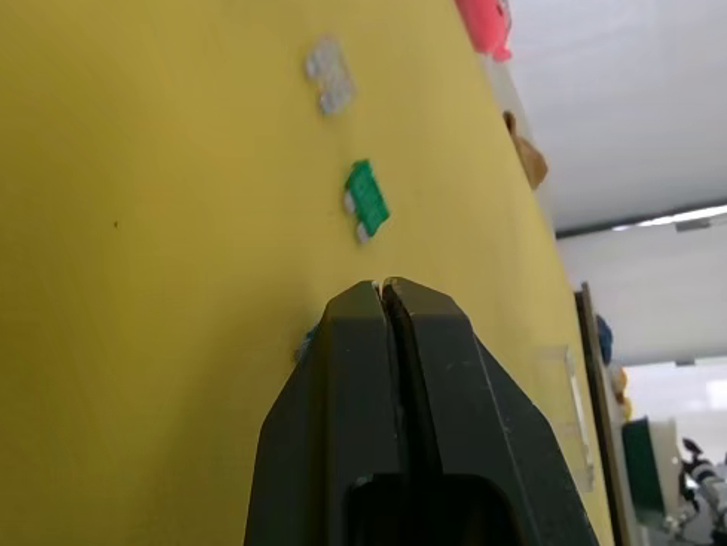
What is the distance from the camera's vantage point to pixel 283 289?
0.396 feet

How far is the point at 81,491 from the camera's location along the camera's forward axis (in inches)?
2.71

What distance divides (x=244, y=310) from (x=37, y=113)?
0.156ft

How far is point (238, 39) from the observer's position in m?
0.13

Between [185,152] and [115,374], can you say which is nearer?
[115,374]

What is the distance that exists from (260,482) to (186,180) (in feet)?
0.18

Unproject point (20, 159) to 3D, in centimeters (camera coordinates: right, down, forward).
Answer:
(-4.3, -1.4, 7.0)

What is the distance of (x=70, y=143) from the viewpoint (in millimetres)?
78

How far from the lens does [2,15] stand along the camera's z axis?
2.80 inches

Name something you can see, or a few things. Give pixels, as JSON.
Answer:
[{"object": "teal fuse", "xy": [307, 339]}]

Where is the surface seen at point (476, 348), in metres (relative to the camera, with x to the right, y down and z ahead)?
(0.014, 0.009, 0.074)

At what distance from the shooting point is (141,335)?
82 mm

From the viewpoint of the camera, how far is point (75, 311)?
73 mm

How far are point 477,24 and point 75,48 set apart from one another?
43.2 cm

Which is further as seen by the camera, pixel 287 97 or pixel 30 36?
pixel 287 97

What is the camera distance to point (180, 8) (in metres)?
0.11

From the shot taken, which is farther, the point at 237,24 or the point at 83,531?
the point at 237,24
